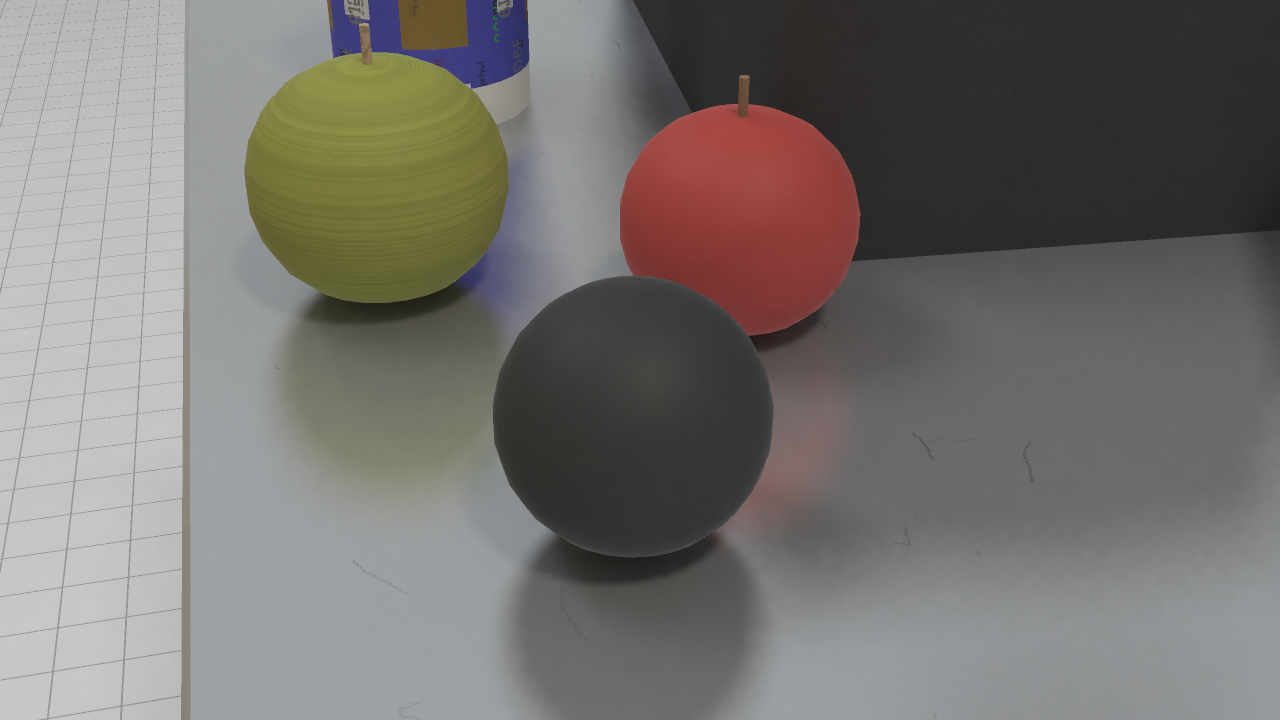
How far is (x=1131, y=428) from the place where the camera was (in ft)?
1.149

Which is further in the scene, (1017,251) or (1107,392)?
(1017,251)

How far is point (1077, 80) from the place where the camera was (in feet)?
1.338

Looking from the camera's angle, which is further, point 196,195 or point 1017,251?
point 196,195

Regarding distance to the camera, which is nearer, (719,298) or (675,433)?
(675,433)

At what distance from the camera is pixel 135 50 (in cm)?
261.6

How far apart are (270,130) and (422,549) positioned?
0.124 metres

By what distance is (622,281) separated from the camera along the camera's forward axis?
11.53 inches

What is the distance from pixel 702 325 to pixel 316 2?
1.343ft

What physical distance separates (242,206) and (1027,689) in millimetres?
287

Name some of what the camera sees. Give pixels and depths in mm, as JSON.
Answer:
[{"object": "ball", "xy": [633, 416], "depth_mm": 273}]

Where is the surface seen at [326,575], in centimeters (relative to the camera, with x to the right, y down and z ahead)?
(-6.4, 4.4, 30.3)

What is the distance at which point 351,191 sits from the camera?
1.190 ft

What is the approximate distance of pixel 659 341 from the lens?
278 mm

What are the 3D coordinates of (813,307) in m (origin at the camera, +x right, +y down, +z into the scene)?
(0.044, -0.013, 0.374)

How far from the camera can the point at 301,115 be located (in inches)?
14.48

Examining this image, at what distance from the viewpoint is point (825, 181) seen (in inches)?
14.17
